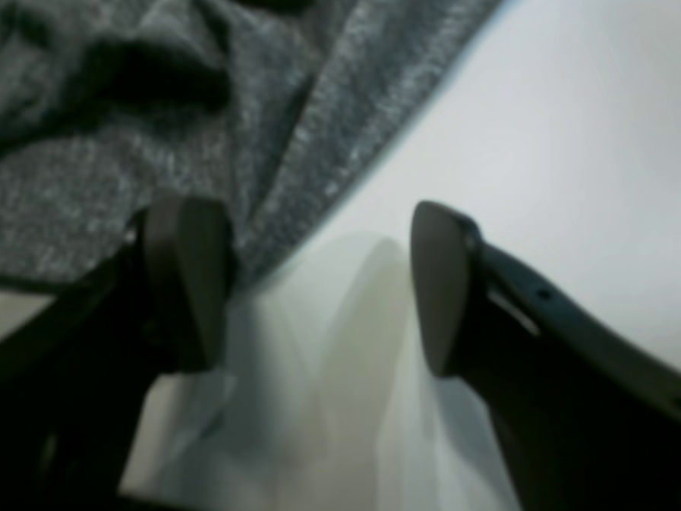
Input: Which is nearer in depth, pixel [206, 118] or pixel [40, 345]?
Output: pixel [40, 345]
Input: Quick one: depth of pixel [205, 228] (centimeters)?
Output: 8.9
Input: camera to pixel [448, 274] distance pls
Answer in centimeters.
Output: 8.6
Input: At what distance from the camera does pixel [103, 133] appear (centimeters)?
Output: 12.3
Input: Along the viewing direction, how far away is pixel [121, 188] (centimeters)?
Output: 12.0
